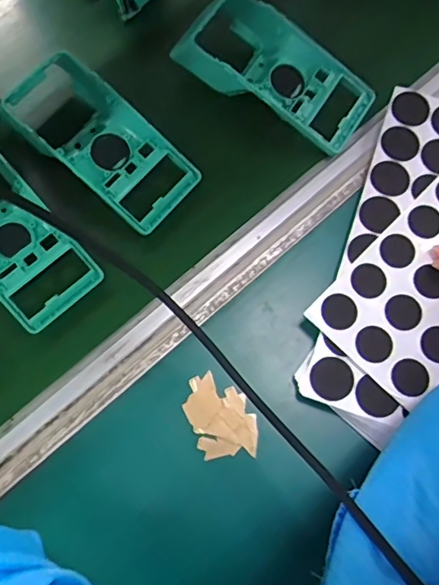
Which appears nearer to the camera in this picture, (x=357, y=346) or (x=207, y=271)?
(x=357, y=346)

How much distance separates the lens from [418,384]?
0.41 metres

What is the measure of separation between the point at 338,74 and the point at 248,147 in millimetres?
119

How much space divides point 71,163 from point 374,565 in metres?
0.39

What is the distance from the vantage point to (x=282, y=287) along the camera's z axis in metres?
0.45

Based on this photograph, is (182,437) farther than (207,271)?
No

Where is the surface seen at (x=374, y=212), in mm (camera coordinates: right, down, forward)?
(134, -69, 452)

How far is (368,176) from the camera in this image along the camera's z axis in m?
0.47

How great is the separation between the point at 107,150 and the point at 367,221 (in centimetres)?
24.5

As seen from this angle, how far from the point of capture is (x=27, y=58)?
604 mm

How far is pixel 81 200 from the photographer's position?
49.5 centimetres

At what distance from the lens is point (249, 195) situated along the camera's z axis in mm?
618

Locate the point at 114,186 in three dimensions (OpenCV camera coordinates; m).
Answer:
(-0.094, -0.095, 0.472)

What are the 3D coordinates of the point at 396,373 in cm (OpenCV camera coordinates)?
(14.0, 6.4, 41.1)

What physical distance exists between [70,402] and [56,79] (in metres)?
0.32

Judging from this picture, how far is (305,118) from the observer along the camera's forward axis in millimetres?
496

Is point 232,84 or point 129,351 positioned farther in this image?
point 232,84

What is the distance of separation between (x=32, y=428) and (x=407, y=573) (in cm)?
30.5

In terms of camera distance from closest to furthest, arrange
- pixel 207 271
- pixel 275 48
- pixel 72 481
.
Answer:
pixel 72 481, pixel 207 271, pixel 275 48

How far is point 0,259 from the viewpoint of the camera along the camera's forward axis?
0.46m

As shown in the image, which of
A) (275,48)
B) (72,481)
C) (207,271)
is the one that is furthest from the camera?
(275,48)

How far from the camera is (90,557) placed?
40.2 cm

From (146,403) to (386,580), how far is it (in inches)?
9.47
